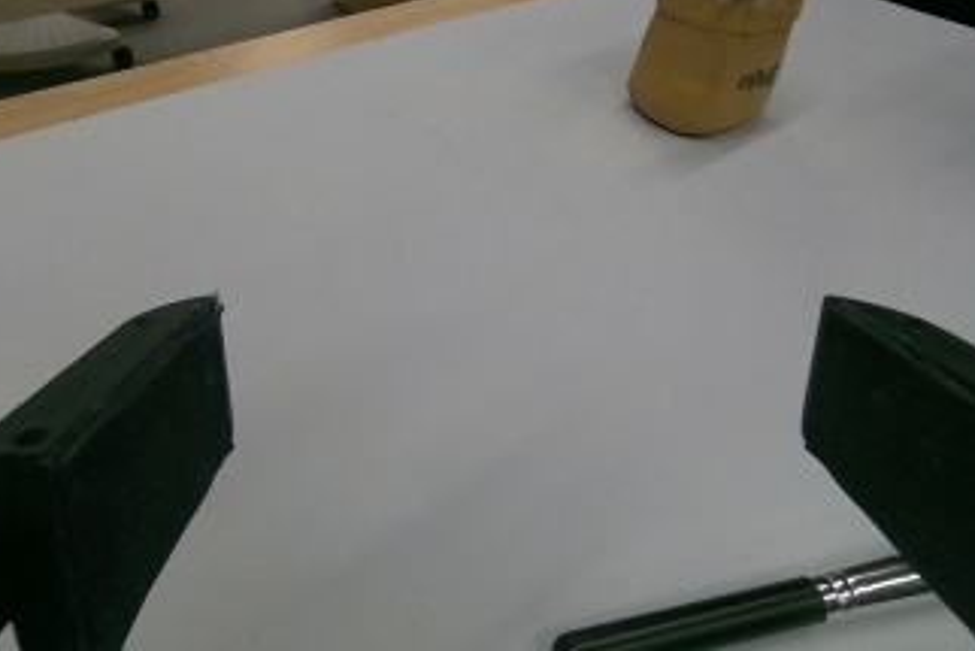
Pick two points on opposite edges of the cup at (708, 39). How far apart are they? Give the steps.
Physical size: about 7.1 cm
Opposite edges: (653, 20), (778, 64)
Size in pixels = sqrt((778 - 653)^2 + (64 - 20)^2) = 133 px
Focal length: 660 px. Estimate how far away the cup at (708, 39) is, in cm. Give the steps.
Depth = focal length * physical size / size in pixels = 660 * 7.1 / 133 = 35.2 cm
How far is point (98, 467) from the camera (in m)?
0.062
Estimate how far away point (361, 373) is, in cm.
24.1
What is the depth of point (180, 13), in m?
2.006
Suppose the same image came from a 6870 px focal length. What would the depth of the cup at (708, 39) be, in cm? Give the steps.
Depth = focal length * physical size / size in pixels = 6870 * 7.1 / 133 = 366.7 cm
